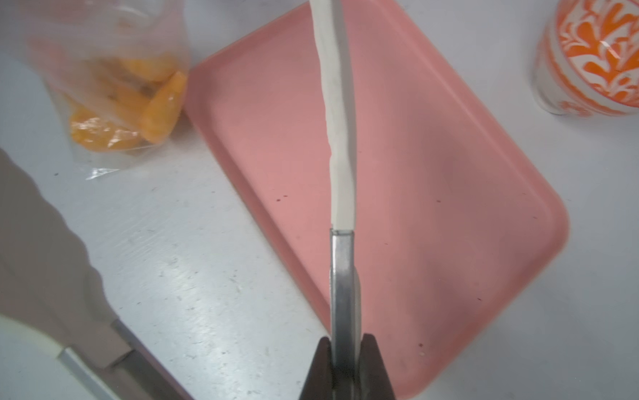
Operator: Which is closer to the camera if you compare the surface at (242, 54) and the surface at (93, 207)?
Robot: The surface at (93, 207).
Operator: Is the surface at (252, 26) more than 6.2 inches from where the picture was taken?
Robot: Yes.
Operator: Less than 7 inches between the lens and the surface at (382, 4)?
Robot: No.
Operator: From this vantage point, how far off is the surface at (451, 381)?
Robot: Around 7.0 inches.
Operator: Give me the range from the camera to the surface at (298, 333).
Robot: Around 7.2 inches.
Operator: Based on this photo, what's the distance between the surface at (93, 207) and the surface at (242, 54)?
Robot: Around 7.1 inches.
